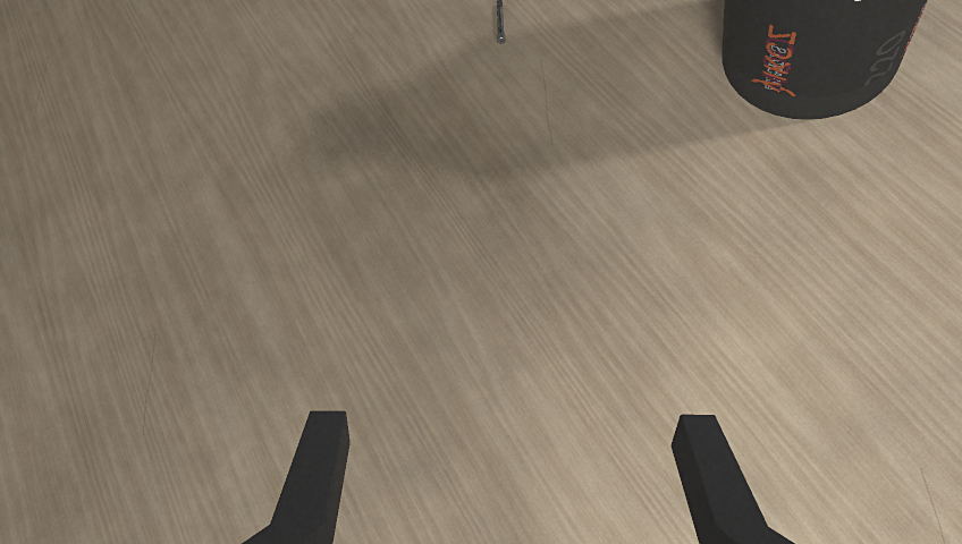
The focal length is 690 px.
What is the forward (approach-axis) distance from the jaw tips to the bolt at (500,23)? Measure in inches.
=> It's 9.9in.
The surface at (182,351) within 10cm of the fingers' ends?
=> No
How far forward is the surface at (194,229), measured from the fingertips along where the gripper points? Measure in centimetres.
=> 20.1cm along the approach axis.
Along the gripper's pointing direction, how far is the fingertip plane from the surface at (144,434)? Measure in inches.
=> 4.6in more.
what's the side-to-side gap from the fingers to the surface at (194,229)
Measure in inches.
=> My estimate is 5.6in left.
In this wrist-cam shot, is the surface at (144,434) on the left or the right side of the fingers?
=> Left, as far as I can tell.
